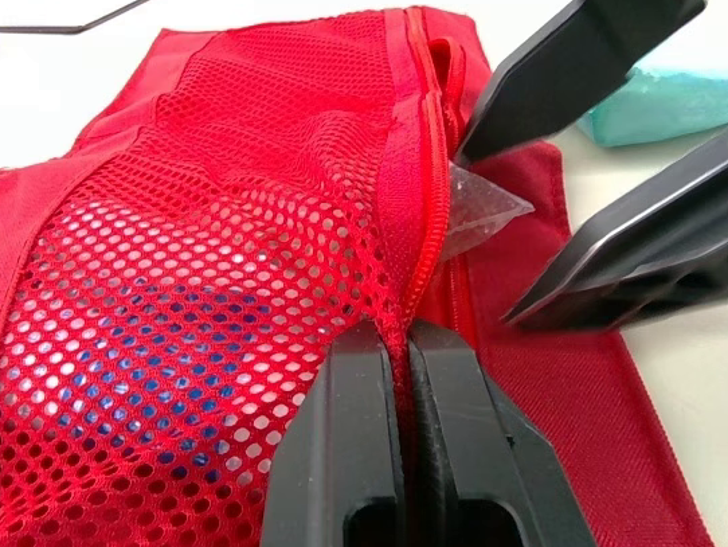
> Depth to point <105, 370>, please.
Looks like 98 millimetres.
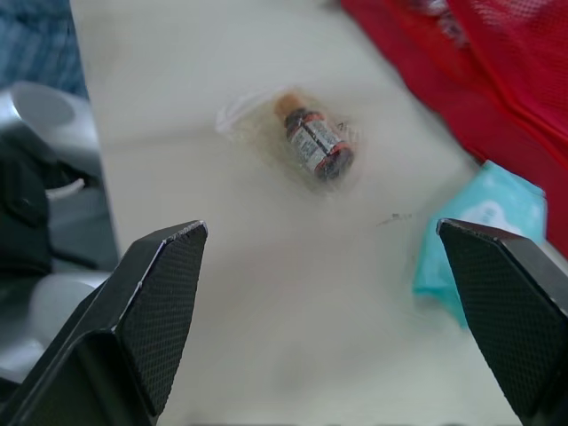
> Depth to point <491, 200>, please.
Looks like 190 millimetres.
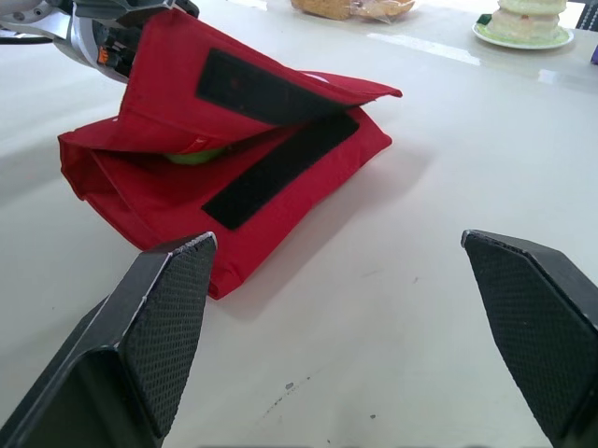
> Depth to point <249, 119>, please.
Looks like 213 millimetres.
